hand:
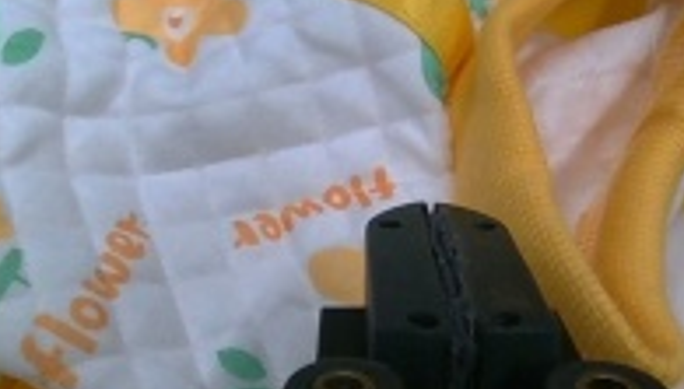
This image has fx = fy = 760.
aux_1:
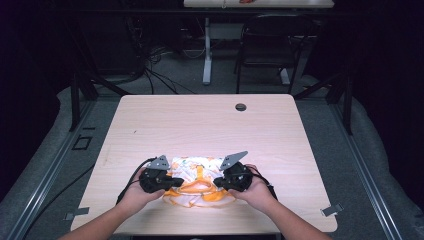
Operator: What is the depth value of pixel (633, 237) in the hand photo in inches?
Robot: 4 in
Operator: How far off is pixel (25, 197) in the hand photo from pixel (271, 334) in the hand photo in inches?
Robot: 2 in
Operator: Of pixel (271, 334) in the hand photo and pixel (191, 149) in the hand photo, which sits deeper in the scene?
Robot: Pixel (191, 149) in the hand photo
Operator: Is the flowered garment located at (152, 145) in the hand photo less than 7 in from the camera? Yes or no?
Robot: Yes
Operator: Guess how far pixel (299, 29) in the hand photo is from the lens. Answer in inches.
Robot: 5 in
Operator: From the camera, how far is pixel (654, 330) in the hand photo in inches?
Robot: 4 in
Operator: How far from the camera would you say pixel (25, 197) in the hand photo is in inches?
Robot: 5 in
